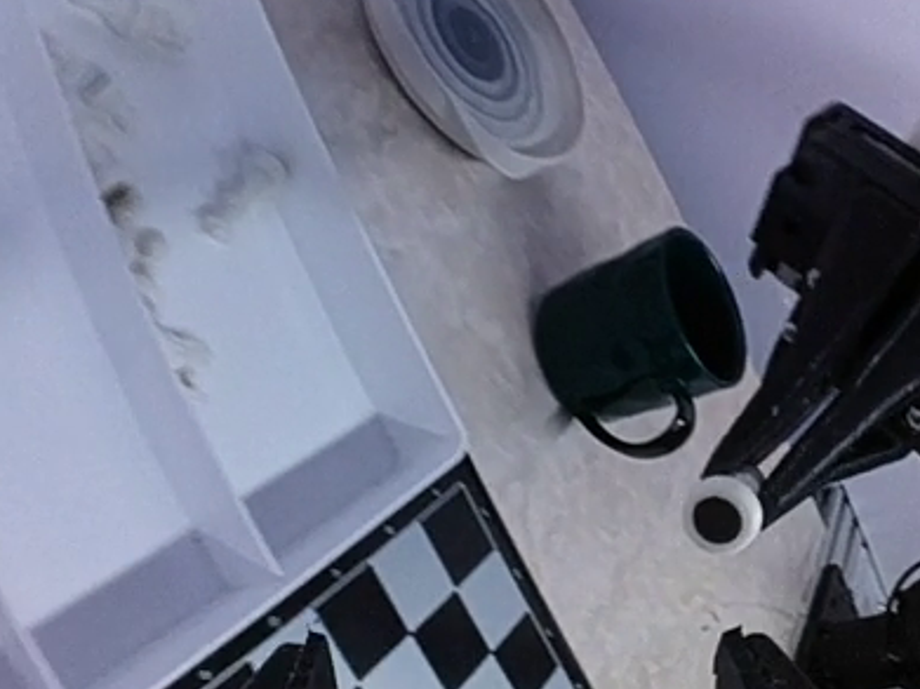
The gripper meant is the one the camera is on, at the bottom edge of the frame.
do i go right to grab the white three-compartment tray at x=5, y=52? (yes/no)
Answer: No
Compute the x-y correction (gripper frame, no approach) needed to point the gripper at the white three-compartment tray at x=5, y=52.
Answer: Left: 6.8 inches, then up: 1.8 inches
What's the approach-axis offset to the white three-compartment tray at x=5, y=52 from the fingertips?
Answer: About 7.4 inches
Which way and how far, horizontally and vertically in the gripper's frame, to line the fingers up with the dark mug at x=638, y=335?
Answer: Right: 2.4 inches, then down: 4.7 inches
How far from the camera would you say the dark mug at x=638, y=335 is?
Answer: About 15.9 inches
